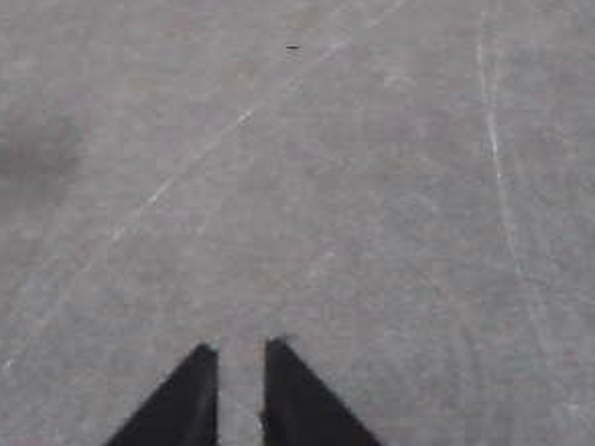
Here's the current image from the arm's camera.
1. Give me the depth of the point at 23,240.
It's roughly 12.7 inches from the lens.
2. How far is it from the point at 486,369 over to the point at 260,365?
About 2.8 inches.
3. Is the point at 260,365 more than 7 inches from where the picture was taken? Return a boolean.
true
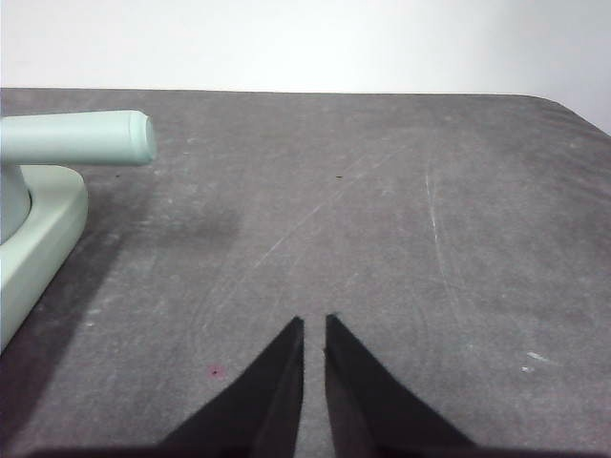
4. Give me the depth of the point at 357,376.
It's roughly 3.4 inches from the lens.
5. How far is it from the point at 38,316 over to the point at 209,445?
About 10.5 inches.
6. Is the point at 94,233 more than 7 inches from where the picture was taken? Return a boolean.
true
